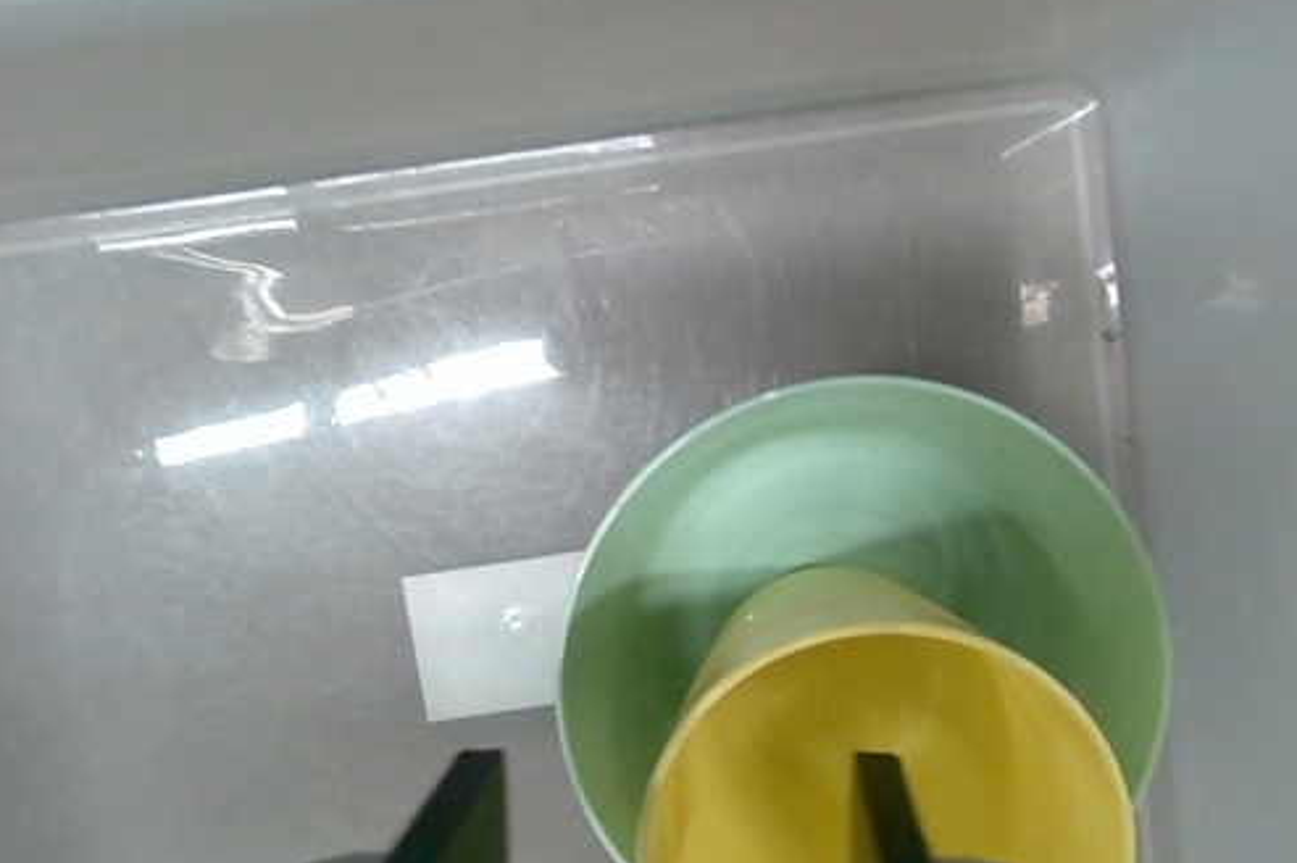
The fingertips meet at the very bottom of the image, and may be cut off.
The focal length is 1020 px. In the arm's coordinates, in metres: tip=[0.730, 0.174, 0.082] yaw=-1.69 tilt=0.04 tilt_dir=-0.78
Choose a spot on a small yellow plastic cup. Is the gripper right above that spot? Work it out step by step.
Small yellow plastic cup: pixel (780, 830)
Where the gripper would land: (677, 826)
Gap right in the picture ≈ 0.019 m
Gap up in the picture ≈ -0.019 m
Picture right, in the arm's axes = (cos(yaw), sin(yaw)) = (cos(-1.69), sin(-1.69)) = (-0.119, -0.993)
Picture up, in the arm's axes = (-sin(yaw), cos(yaw)) = (0.993, -0.119)
Move = gap right × picture right + gap up × picture up = 0.019 × (-0.119, -0.993) + (-0.019) × (0.993, -0.119) = (-0.021, -0.017) m
Target = tip + move = (0.730, 0.174) + (-0.021, -0.017) = (0.709, 0.157) m
Distance to move = √((-0.021)² + (-0.017)²) = 0.027 m
Lined up (within 0.02 m)? 0.027 ≥ 0.02, so no
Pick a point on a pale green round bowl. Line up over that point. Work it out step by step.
Pale green round bowl: pixel (943, 506)
Where the gripper would land: (677, 826)
Gap right in the picture ≈ 0.061 m
Gap up in the picture ≈ 0.046 m
Picture right, in the arm's axes = (cos(yaw), sin(yaw)) = (cos(-1.69), sin(-1.69)) = (-0.119, -0.993)
Picture up, in the arm's axes = (-sin(yaw), cos(yaw)) = (0.993, -0.119)
Move = gap right × picture right + gap up × picture up = 0.061 × (-0.119, -0.993) + 0.046 × (0.993, -0.119) = (0.038, -0.066) m
Target = tip + move = (0.730, 0.174) + (0.038, -0.066) = (0.768, 0.108) m
Distance to move = √(0.038² + (-0.066)²) = 0.076 m
Lined up to begin with (within 0.02 m)? 0.076 ≥ 0.02, so no
